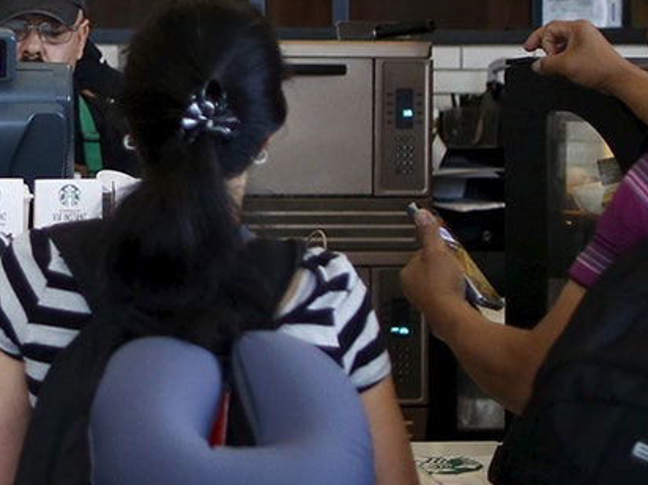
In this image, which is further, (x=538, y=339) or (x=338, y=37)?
(x=338, y=37)

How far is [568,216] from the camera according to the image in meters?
2.57

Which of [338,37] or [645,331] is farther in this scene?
[338,37]

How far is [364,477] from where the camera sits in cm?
132

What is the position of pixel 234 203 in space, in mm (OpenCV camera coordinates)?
(-78, -34, 1510)

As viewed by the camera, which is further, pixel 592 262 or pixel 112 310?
pixel 592 262

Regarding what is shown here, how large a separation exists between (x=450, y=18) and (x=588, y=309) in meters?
5.58

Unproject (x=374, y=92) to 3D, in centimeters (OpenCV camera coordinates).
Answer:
(13, -39, 455)

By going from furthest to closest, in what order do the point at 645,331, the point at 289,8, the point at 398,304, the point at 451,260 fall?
1. the point at 289,8
2. the point at 398,304
3. the point at 451,260
4. the point at 645,331

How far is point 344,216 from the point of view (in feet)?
15.1

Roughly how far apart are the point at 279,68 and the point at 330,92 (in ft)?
9.95

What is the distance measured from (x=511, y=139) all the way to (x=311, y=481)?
135 cm

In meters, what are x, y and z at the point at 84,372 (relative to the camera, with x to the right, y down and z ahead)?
(-0.19, 0.11, 1.40)

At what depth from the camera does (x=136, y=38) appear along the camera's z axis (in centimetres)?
149

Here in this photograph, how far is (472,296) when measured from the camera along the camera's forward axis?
2.14 metres

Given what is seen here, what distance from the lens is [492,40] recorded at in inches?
198

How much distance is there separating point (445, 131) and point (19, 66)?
95.1 inches

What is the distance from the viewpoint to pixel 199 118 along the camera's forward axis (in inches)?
56.9

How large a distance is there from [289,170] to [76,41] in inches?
35.1

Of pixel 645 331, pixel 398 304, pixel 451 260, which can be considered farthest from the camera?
pixel 398 304

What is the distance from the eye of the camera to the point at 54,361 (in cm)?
148

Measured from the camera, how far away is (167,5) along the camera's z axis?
150 centimetres

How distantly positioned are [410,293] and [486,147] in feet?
9.11
